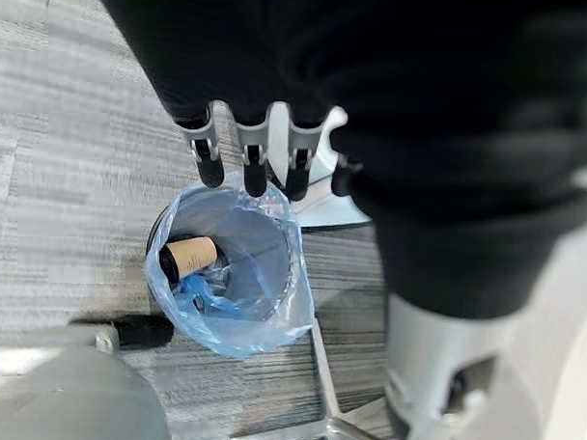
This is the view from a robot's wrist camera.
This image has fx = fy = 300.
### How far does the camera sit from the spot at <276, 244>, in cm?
About 53.0 cm.

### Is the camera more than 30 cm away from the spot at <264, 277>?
Yep.

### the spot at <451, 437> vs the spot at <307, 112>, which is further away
The spot at <307, 112>.

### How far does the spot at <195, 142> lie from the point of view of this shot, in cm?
About 15.3 cm.

